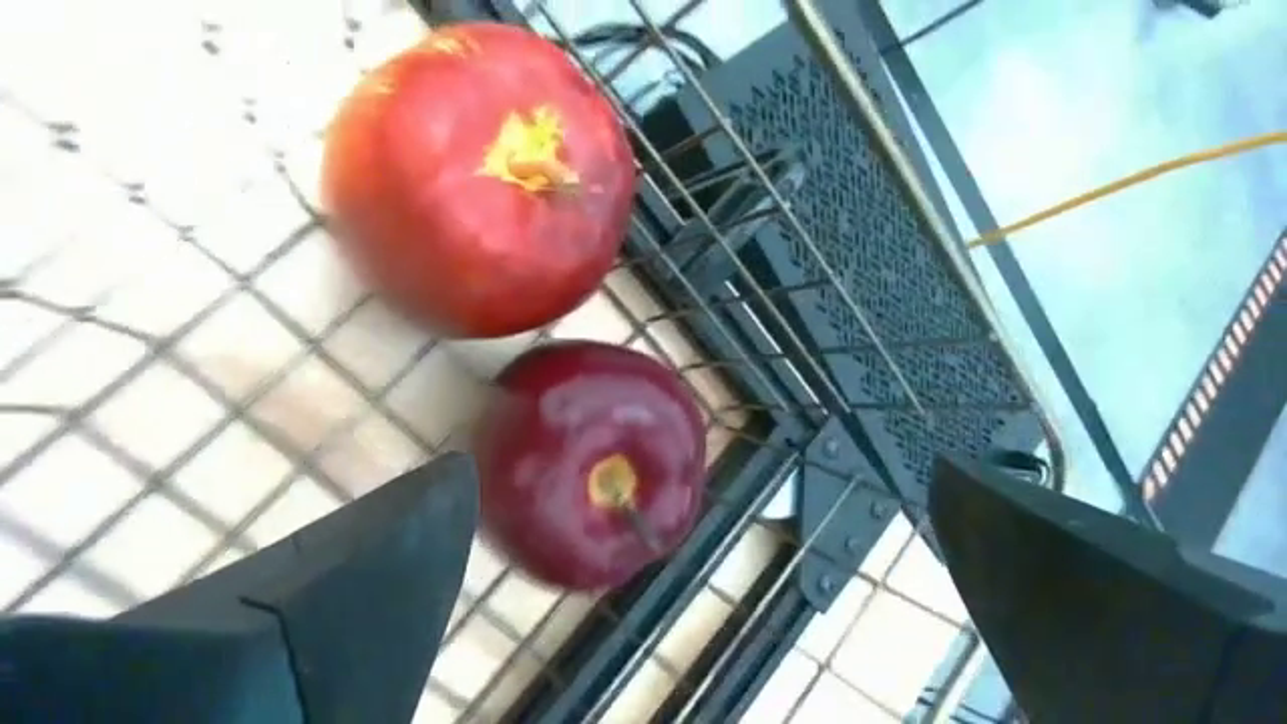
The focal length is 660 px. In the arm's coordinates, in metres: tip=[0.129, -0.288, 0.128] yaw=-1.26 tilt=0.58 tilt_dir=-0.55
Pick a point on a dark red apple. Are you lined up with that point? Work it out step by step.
Dark red apple: pixel (592, 433)
Spot straight below the gripper: (595, 443)
Error right in the picture ≈ 0.000 m
Error up in the picture ≈ 0.002 m
Picture right, in the arm's axes = (cos(yaw), sin(yaw)) = (cos(-1.26), sin(-1.26)) = (0.306, -0.952)
Picture up, in the arm's axes = (-sin(yaw), cos(yaw)) = (0.952, 0.306)
Move = error right × picture right + error up × picture up = 0.000 × (0.306, -0.952) + 0.002 × (0.952, 0.306) = (0.002, 0.001) m
Target = tip + move = (0.129, -0.288) + (0.002, 0.001) = (0.131, -0.287) m
Distance to move = √(0.002² + 0.001²) = 0.002 m
Lined up (within 0.02 m)? 0.002 < 0.02, so yes
